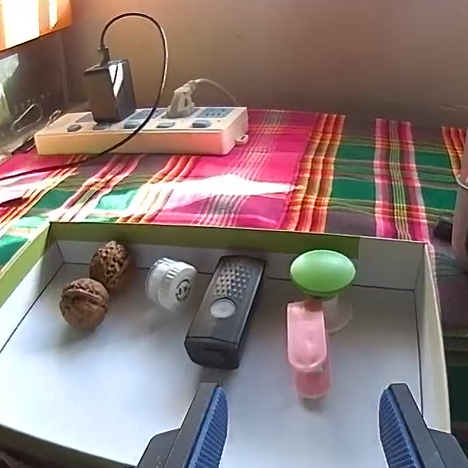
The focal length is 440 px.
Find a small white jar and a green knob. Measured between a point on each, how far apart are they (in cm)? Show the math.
Small white jar: pixel (170, 282), depth ≈ 22.3 cm
Green knob: pixel (322, 270), depth ≈ 21.8 cm
Difference in the image plane ≈ 7.9 cm
Depth difference = 22.3 − 21.8 = 0.5 cm
Distance = √(difference in the image plane² + depth difference²) = √(7.9² + 0.5²) = 7.9 cm
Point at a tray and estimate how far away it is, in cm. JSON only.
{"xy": [434, 334], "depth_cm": 19.1}
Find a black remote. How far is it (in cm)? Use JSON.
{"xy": [226, 322], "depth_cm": 20.5}
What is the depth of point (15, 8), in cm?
38.8
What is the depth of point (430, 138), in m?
0.445
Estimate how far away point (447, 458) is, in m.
0.084
